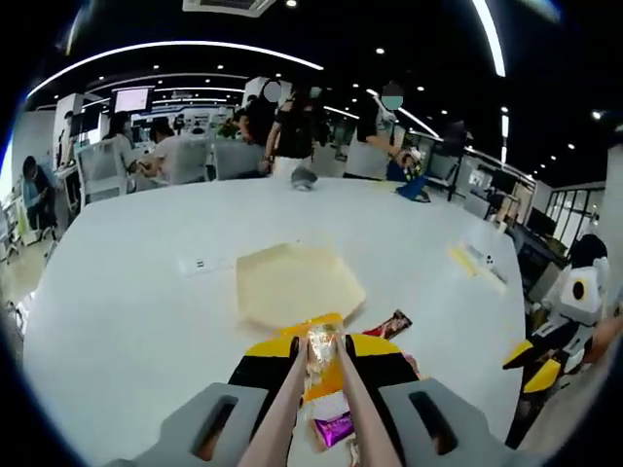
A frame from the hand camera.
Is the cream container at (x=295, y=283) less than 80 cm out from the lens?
Yes.
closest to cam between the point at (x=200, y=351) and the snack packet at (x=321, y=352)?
The snack packet at (x=321, y=352).
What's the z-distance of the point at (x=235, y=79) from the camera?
Approximately 415.9 cm.
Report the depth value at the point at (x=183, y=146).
Approximately 129.5 cm.
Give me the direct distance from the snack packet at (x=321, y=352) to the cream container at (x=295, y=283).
Approximately 23.7 cm.
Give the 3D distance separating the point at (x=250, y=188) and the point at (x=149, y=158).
Approximately 135.9 cm.
